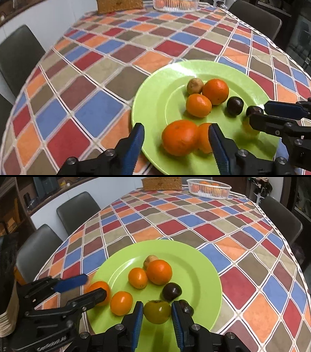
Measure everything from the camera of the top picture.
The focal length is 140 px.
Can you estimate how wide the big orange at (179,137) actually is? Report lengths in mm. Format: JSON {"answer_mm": 37}
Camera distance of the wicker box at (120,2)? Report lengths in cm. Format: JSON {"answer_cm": 58.3}
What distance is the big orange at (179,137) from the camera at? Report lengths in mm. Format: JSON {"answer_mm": 129}
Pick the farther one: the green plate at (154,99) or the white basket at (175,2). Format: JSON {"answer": "white basket"}
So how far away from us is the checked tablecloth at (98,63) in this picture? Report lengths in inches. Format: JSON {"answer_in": 11.0}
